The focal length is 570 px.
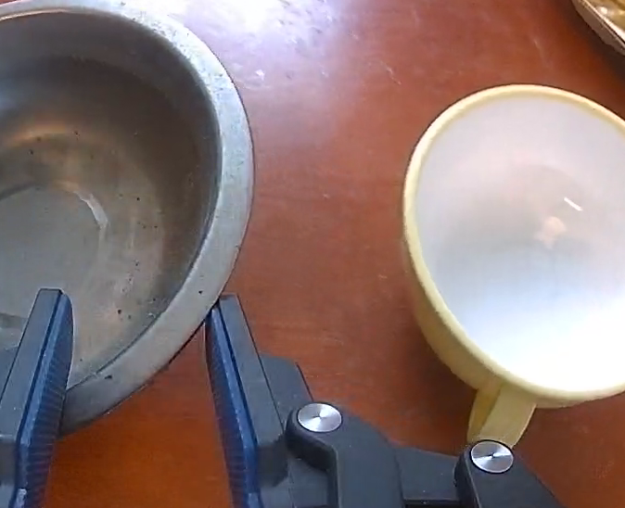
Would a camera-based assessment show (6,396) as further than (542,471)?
No

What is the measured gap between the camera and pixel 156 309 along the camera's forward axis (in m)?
0.149

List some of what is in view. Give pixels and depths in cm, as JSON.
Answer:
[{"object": "yellow-rimmed white bowl", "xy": [549, 240], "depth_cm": 22.3}]

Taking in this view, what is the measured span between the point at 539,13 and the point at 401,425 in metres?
0.236

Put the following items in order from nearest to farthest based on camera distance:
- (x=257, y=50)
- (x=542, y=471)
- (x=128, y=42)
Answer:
1. (x=128, y=42)
2. (x=542, y=471)
3. (x=257, y=50)

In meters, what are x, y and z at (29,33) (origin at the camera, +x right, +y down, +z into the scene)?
(-0.088, -0.069, 0.154)

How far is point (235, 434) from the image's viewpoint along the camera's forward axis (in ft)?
0.290

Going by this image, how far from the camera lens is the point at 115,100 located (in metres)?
0.164

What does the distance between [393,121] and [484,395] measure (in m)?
0.131

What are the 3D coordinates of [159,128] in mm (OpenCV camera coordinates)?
(-45, -37, 161)

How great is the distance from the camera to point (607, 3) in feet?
0.905

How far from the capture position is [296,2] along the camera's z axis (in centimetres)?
28.6

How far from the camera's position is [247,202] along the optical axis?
129 millimetres

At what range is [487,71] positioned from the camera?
0.878 feet

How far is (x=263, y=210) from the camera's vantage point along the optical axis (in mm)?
227

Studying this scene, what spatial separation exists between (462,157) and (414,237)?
0.047 m

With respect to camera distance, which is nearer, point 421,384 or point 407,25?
point 421,384

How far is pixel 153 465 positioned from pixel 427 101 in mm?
191
